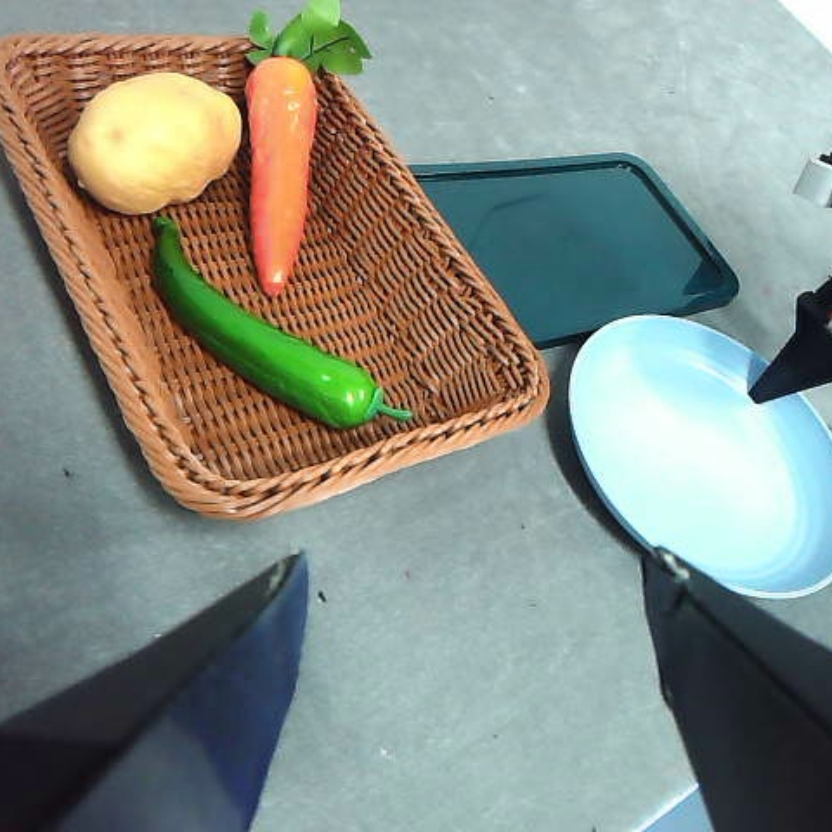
Which is closer to the robot gripper's fingertips: the dark-green pepper at (259, 347), or the carrot at (279, 165)?
(A) the carrot (B) the dark-green pepper
B
Which of the potato at (155, 139) and the wicker basket at (510, 364) is the more distant one from the gripper's fingertips?
(A) the wicker basket (B) the potato
B
which way to slide the plate at (692, 449) so it lines up with the gripper, left or right in the photo?
(A) right (B) left
B
vertically in the picture, does the carrot at (279, 165) go down or up to reach the plate at (692, 449)?
(A) down (B) up
A
Does 50 cm of forward motion overshoot the plate at (692, 449), in terms of where the gripper's fingertips end up?
(A) Yes (B) No
A
